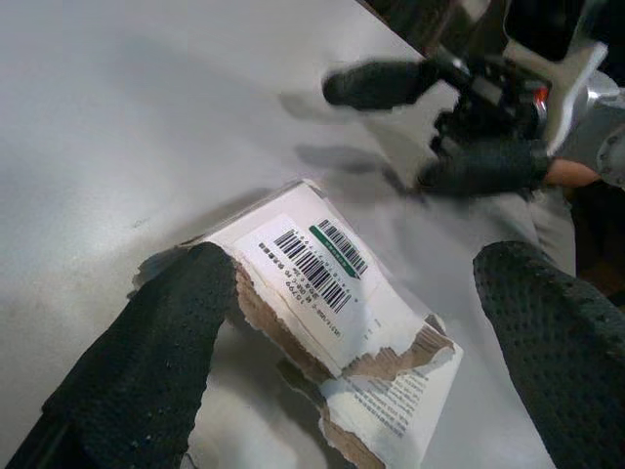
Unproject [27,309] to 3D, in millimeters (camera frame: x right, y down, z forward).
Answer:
(-77, 20, 105)

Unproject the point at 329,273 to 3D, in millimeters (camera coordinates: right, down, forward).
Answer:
(5, 14, 145)

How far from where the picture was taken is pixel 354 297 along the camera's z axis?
14.7cm

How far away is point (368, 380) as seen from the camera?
133 millimetres

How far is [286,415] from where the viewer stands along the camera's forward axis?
125mm

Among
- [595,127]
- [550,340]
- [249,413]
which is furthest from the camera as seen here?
[595,127]

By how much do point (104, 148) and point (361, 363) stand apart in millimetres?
121

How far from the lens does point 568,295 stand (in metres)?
0.069

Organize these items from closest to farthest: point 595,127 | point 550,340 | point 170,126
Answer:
point 550,340
point 170,126
point 595,127

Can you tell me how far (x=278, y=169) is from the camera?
198mm

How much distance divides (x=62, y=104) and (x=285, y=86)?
12.6cm

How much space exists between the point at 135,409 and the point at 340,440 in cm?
7.6

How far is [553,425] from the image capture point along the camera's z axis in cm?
7.1

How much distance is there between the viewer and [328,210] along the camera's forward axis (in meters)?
0.165

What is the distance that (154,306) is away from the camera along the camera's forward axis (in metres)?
0.068

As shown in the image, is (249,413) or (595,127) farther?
(595,127)

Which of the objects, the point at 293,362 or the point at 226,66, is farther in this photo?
the point at 226,66

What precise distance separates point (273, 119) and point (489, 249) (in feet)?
0.498

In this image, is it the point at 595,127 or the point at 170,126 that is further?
the point at 595,127

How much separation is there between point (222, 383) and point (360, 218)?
0.121 metres

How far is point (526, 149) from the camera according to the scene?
17.7 cm

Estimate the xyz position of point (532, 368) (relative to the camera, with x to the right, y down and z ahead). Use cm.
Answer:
(4.2, 2.6, 7.6)

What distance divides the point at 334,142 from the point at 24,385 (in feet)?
0.612
